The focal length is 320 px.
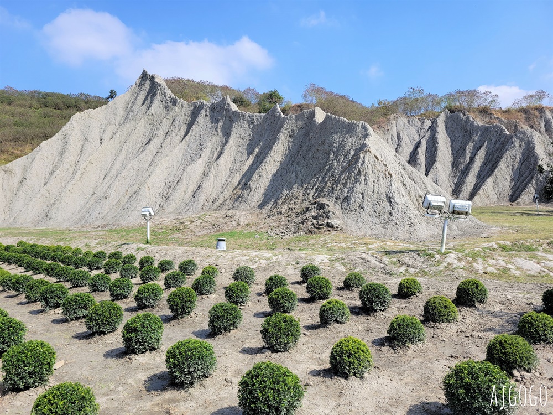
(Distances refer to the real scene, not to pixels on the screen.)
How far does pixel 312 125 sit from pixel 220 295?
2683 cm

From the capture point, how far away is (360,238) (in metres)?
22.3

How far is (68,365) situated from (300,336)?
600 cm

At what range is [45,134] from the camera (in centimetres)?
6525

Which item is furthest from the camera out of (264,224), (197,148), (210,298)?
(197,148)

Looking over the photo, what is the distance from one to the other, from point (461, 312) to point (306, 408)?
7328mm

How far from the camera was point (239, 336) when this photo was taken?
32.3ft

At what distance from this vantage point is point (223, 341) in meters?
9.45

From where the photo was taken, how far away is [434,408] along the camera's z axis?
6.16m

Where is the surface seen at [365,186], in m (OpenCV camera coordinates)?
(7.14, -1.71, 25.81)

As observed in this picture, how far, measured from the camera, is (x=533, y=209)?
43.1 metres

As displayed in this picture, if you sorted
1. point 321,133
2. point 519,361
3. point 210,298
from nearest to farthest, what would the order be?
point 519,361 → point 210,298 → point 321,133

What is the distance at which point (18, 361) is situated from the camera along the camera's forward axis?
660cm

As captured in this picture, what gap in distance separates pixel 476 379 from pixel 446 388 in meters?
0.57

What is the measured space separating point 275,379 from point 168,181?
3986cm

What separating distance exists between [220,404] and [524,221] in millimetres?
35611

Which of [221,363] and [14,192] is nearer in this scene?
[221,363]

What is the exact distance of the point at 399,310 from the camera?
37.3 ft

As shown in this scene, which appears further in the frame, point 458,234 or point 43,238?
point 43,238

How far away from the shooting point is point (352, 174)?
2697 centimetres

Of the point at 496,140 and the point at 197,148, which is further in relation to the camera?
the point at 496,140

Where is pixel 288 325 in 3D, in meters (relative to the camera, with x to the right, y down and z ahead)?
(0.32, 3.13, 8.54)

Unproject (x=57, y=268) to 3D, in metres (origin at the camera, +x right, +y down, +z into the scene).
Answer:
(-11.78, 3.29, 17.28)
